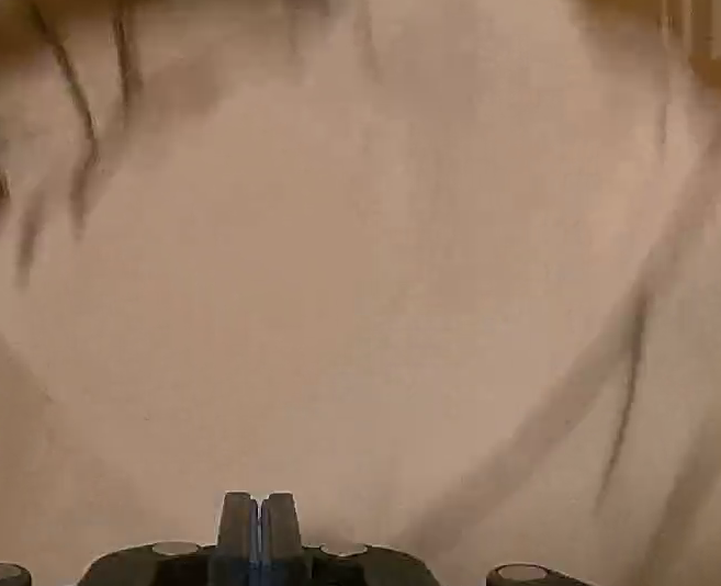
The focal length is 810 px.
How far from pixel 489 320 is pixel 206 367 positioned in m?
0.106

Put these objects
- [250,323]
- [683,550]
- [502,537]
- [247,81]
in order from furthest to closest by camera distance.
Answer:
[247,81] → [250,323] → [502,537] → [683,550]

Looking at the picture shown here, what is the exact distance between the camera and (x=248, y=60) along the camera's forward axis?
0.351m

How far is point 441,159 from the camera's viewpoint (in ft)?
0.794

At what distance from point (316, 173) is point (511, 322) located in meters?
0.114

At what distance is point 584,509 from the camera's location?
0.572 feet

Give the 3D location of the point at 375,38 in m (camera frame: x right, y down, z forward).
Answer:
(0.007, -0.095, 0.298)

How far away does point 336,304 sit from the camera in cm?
26.0

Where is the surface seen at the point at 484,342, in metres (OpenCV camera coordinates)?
(0.032, 0.013, 0.209)

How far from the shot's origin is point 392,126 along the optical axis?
0.276 meters

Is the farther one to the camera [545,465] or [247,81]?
[247,81]

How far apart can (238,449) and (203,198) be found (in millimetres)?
115

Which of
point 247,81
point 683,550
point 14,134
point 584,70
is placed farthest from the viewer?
point 14,134

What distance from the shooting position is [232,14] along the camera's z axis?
352 mm

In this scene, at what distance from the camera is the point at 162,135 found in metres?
0.349

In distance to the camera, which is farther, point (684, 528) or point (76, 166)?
point (76, 166)

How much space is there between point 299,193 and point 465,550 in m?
0.152

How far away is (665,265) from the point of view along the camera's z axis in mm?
182

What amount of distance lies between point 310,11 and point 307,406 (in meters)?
0.187

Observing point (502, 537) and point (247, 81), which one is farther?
point (247, 81)

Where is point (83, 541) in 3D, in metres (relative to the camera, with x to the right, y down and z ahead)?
(-0.085, 0.078, 0.237)

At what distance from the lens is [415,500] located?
0.198m

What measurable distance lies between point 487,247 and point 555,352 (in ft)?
0.124
